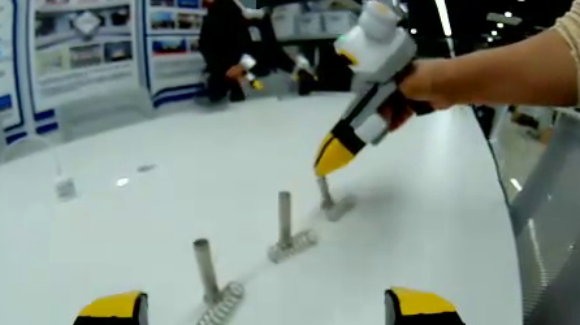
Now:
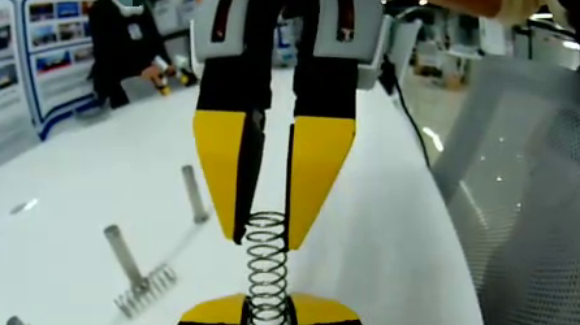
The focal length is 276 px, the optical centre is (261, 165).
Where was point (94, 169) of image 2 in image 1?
[224, 151]
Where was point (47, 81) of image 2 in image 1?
[161, 63]
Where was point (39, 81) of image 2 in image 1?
[153, 61]
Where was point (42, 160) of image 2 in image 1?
[163, 133]
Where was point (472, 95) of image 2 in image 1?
[548, 149]
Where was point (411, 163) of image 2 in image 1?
[492, 199]
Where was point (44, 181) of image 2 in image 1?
[172, 151]
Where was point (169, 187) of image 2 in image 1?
[302, 179]
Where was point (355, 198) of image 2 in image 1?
[449, 214]
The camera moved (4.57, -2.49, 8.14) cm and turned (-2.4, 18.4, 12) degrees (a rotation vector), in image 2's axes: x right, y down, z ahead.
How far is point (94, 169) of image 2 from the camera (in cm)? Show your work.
Match in image 1: (224, 151)
Lens distortion: too large to triangulate
Depth by eye ~ 44.7 cm
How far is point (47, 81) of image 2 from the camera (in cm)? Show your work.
Match in image 1: (161, 63)
Lens distortion: too large to triangulate
Depth by eye ~ 167.4 cm
